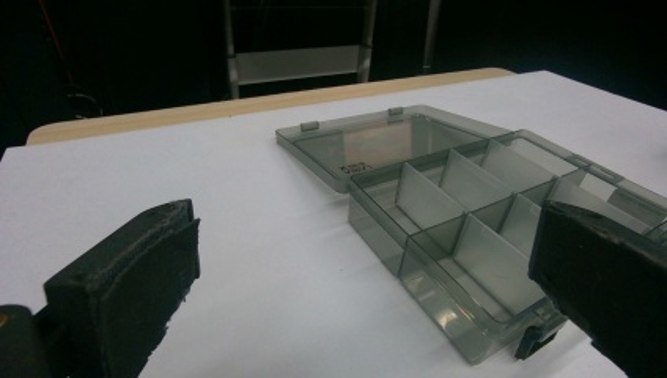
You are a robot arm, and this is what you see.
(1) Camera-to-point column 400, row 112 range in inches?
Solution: 16.8in
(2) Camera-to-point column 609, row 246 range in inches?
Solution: 2.7in
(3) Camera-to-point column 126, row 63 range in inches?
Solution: 48.9in
